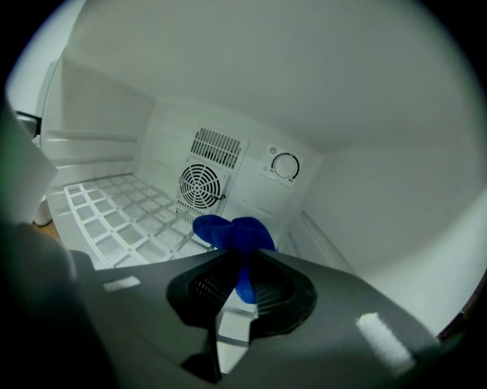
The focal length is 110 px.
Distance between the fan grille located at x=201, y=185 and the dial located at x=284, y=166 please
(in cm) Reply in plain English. ~14.2 centimetres
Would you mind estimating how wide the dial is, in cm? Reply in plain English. Around 4.7 centimetres, I'd say.
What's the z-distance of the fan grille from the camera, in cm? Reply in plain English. About 18.9 centimetres from the camera.
